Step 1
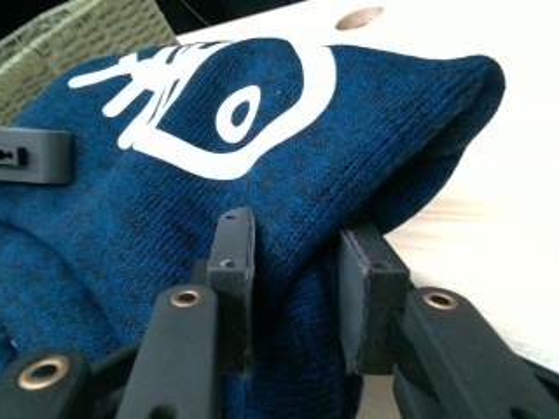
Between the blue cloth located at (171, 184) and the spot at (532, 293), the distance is 14.3 cm.
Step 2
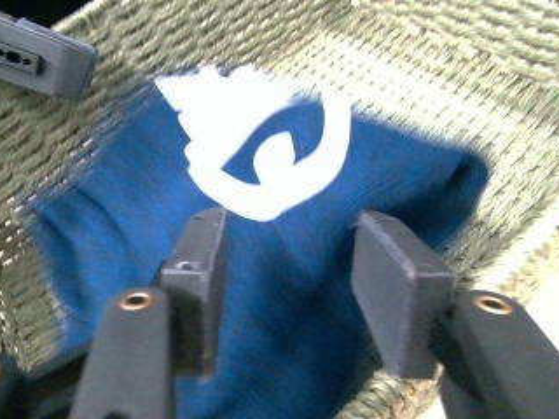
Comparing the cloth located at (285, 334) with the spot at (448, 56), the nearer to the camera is the cloth located at (285, 334).
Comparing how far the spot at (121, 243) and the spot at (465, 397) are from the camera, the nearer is the spot at (465, 397).
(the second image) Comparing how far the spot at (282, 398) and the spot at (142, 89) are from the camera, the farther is the spot at (142, 89).
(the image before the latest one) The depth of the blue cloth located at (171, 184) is 10.3 cm.
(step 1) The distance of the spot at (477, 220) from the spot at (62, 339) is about 17.7 cm.
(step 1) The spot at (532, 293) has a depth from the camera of 15.4 cm.
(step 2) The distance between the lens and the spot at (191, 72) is 29.0 cm.
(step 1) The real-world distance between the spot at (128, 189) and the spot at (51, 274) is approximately 5.0 cm.
